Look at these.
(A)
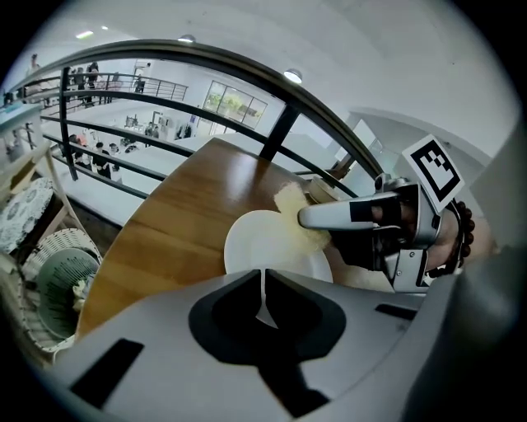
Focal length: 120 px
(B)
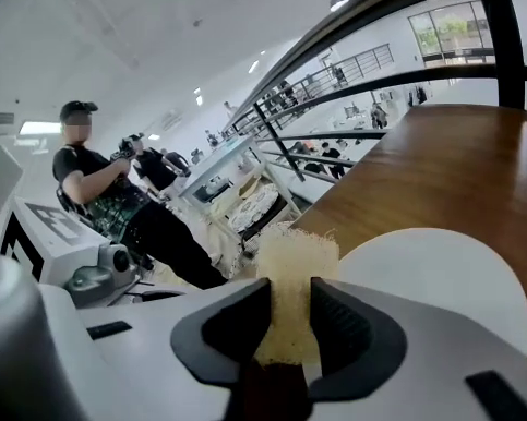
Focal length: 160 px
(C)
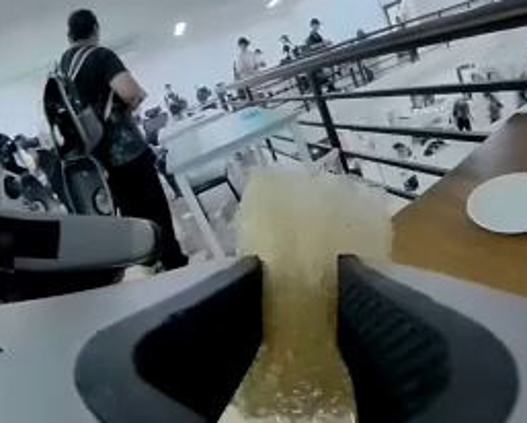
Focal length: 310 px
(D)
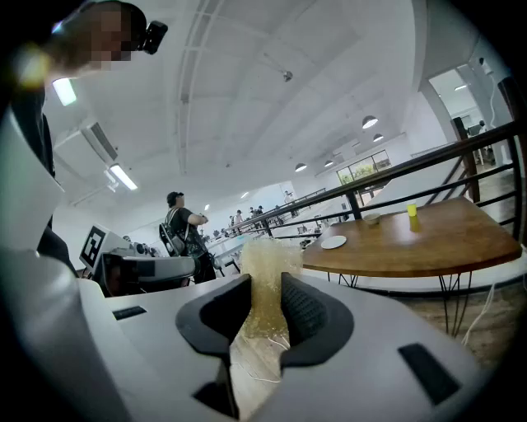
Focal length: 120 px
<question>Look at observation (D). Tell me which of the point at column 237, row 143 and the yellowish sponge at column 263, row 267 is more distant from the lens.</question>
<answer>The point at column 237, row 143 is further.</answer>
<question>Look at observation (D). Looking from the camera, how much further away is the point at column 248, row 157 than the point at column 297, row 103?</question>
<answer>The point at column 248, row 157 is 187.7 centimeters farther back.</answer>
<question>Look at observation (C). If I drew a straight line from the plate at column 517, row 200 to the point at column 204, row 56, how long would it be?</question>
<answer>Best guess: 497.6 centimeters.</answer>
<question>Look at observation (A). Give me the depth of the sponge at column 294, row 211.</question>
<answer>14.4 centimeters, roughly.</answer>
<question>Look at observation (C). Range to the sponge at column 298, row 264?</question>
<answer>I'd say 11.7 centimeters.</answer>
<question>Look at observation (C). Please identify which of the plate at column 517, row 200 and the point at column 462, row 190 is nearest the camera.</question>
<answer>The closer one is the plate at column 517, row 200.</answer>
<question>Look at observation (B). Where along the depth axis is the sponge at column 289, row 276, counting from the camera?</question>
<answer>Approximately 10.8 centimeters.</answer>
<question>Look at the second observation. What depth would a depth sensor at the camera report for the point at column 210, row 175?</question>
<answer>142.4 centimeters or so.</answer>
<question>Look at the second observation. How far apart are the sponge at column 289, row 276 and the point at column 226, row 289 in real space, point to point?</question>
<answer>Around 4.2 centimeters, point to point.</answer>
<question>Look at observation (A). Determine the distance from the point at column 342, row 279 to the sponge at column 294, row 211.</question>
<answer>Estimated: 15.7 centimeters.</answer>
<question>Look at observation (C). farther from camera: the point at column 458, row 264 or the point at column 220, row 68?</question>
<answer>The farther one is the point at column 220, row 68.</answer>
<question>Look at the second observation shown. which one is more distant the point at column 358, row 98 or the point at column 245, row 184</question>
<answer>Farther: the point at column 358, row 98</answer>
